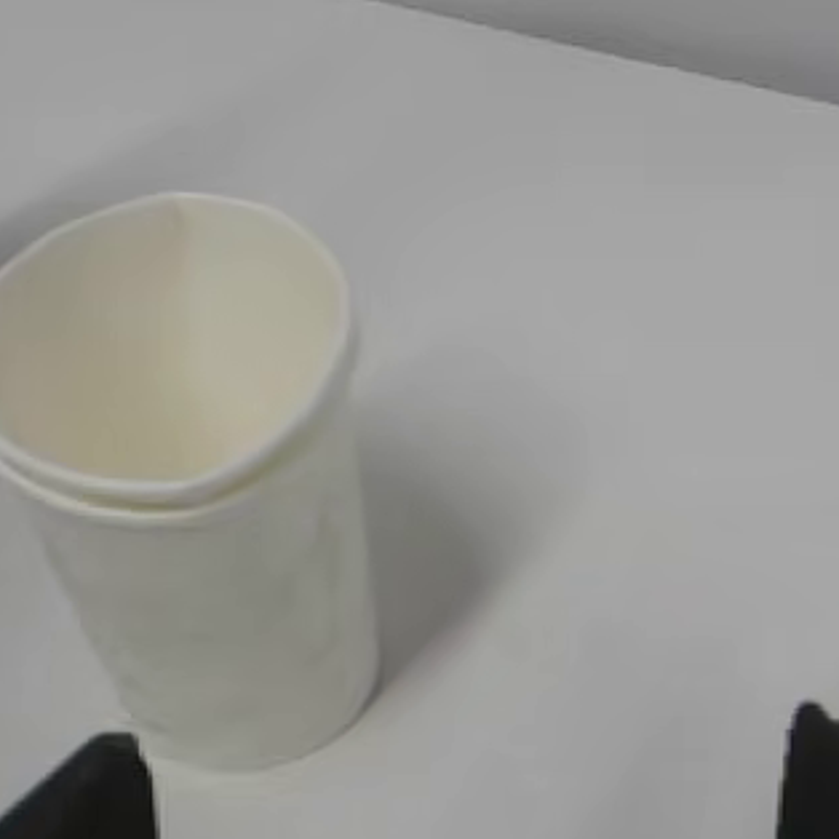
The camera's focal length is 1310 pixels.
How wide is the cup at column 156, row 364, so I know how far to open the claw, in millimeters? roughly 57 millimeters
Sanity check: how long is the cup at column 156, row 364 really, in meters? roughly 0.107 meters
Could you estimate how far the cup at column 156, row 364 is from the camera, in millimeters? roughly 245 millimeters
